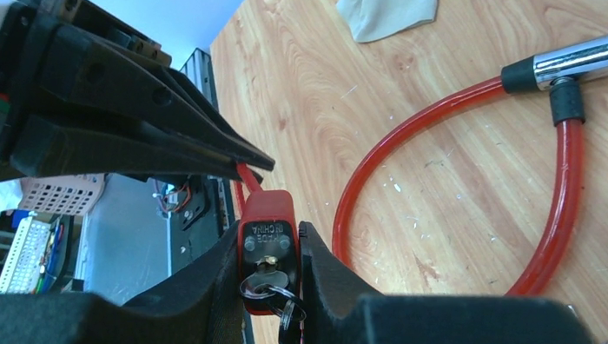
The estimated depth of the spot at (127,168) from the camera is 16.0 centimetres.
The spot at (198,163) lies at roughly 18.2 centimetres from the camera.
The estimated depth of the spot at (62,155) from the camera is 13.1 centimetres.
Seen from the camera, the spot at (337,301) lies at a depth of 7.3 centimetres.
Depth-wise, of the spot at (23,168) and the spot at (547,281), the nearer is the spot at (23,168).
